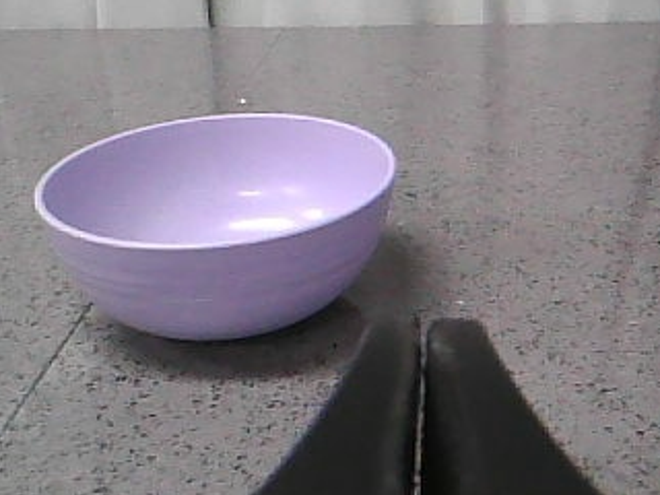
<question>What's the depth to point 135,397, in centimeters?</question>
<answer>36.8 centimeters or so.</answer>
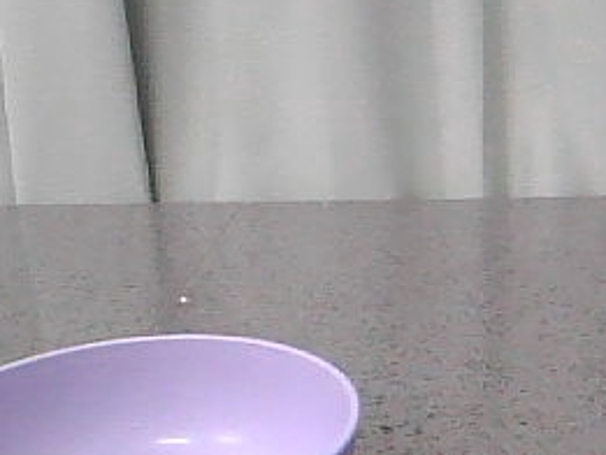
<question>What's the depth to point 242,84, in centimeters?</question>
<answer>81.1 centimeters or so.</answer>
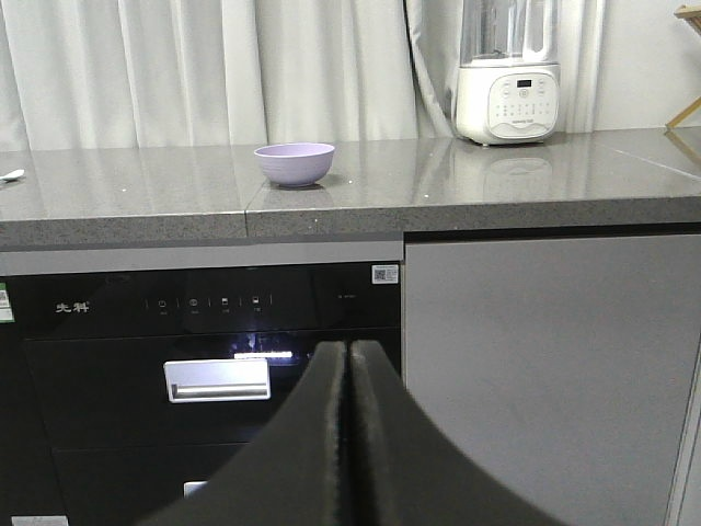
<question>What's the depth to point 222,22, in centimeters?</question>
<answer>127.2 centimeters or so.</answer>
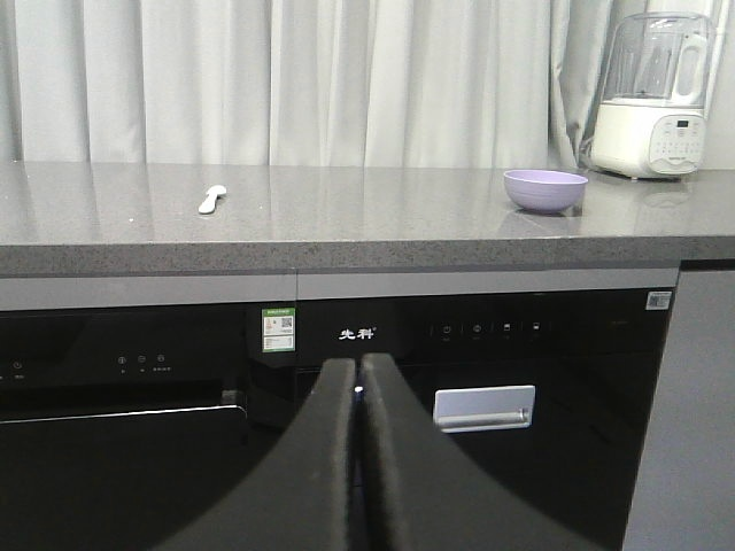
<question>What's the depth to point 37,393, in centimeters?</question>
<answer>74.9 centimeters or so.</answer>
